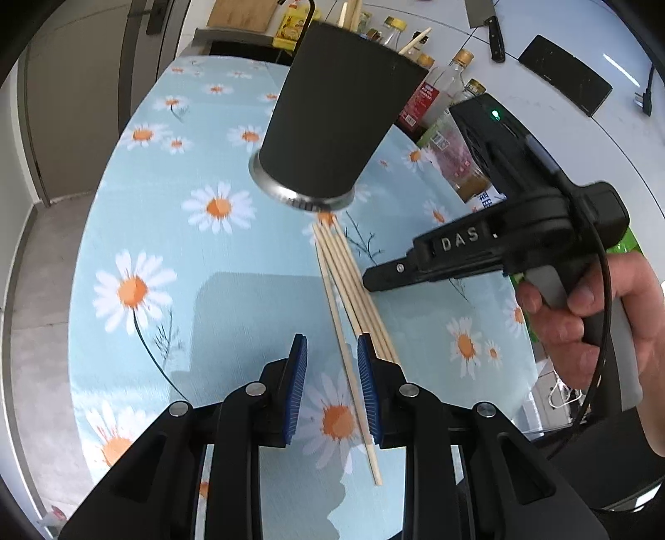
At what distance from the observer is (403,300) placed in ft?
0.744

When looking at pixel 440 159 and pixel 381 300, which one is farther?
pixel 440 159

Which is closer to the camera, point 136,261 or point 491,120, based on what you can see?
point 491,120

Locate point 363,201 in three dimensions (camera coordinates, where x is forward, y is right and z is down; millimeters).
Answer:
(283, 33, -87)

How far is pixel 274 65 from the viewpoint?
1.685ft

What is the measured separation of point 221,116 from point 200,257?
238 millimetres

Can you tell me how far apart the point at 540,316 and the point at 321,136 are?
0.199 metres

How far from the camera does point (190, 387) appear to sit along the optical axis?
120mm

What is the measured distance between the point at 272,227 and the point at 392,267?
0.103 m

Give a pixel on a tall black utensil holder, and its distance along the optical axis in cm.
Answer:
[332, 121], 16.9 cm

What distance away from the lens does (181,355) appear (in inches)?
5.03

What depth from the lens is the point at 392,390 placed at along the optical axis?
0.259 ft

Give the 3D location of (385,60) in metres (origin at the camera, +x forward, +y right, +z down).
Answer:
(0.125, 0.035, -0.148)

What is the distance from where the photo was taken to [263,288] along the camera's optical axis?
17.5 centimetres

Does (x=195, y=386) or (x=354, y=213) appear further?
(x=354, y=213)

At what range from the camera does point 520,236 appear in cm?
9.0

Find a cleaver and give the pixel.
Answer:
(486, 20)

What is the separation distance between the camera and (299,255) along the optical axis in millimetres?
205

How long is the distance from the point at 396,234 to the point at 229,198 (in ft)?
0.581

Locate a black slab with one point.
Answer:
[565, 74]
